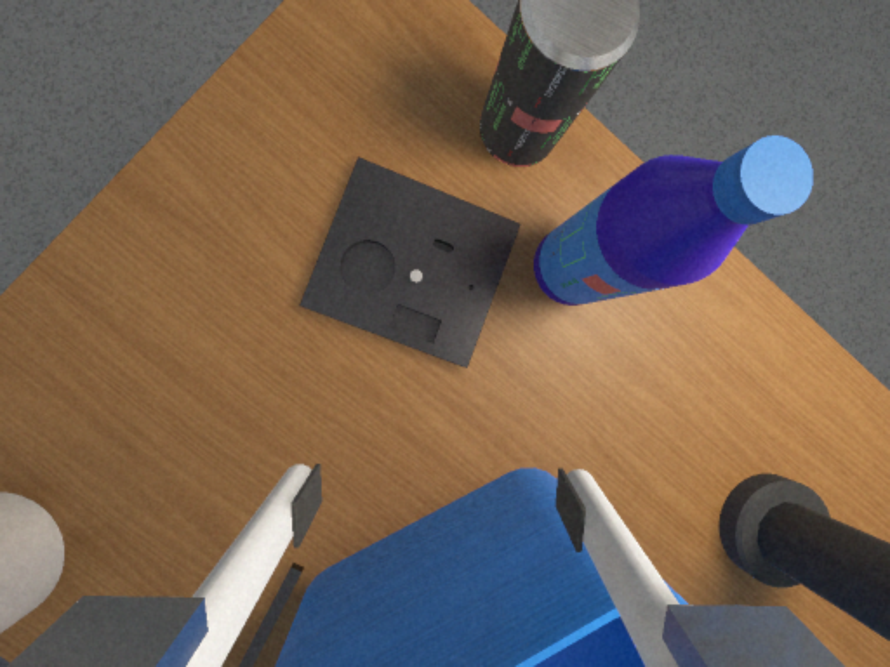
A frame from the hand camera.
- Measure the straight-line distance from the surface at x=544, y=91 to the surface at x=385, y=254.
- around 6.1 inches
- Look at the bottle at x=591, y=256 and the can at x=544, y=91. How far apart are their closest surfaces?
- around 2.2 inches
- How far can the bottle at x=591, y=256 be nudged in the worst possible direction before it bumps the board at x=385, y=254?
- around 0.9 inches
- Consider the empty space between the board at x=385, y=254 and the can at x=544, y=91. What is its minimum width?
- around 1.7 inches
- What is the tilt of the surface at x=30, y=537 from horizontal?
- around 90°
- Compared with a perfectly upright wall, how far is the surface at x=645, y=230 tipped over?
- around 31°
